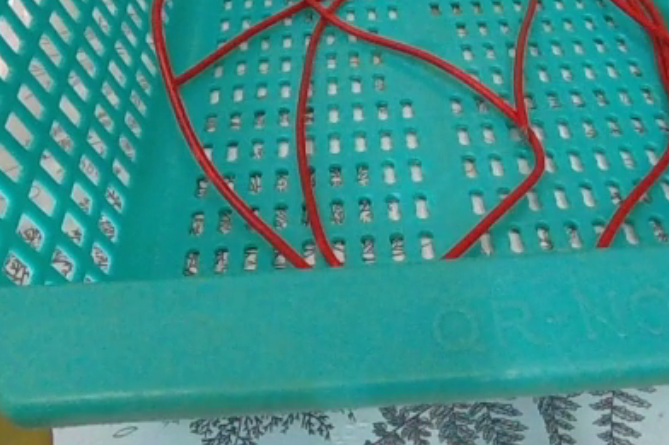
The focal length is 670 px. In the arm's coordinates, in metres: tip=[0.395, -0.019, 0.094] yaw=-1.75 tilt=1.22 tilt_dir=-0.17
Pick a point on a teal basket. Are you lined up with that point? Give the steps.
Teal basket: at (4, 150)
Where the gripper would land if lowered straight down: (380, 411)
Offset right in the image ≈ -0.088 m
Offset up in the image ≈ 0.071 m
Image right, in the arm's axes = (cos(yaw), sin(yaw)) = (cos(-1.75), sin(-1.75)) = (-0.178, -0.984)
Image up, in the arm's axes = (-sin(yaw), cos(yaw)) = (0.984, -0.178)
Move = offset right × image right + offset up × image up = -0.088 × (-0.178, -0.984) + 0.071 × (0.984, -0.178) = (0.086, 0.074) m
Target = tip + move = (0.395, -0.019) + (0.086, 0.074) = (0.481, 0.055) m
Distance to move = √(0.086² + 0.074²) = 0.113 m
Lined up (within 0.02 m)? 0.113 ≥ 0.02, so no
